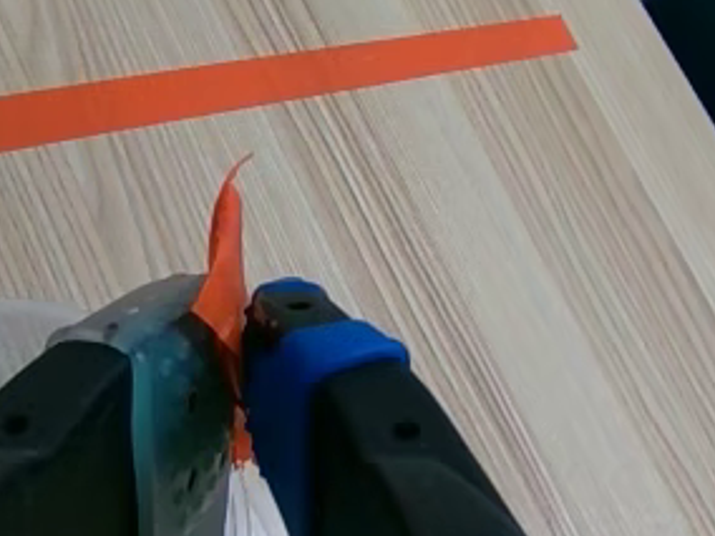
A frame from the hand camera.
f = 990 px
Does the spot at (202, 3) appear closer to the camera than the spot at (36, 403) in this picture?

No.

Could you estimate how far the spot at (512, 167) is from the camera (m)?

0.414 m from the camera.

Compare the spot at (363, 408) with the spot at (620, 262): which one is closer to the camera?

The spot at (363, 408).

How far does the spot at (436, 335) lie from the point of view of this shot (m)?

Roughly 0.359 m.

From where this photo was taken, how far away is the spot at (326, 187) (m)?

I'd say 0.364 m.

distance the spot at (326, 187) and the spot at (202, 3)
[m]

Around 0.085 m, point to point.

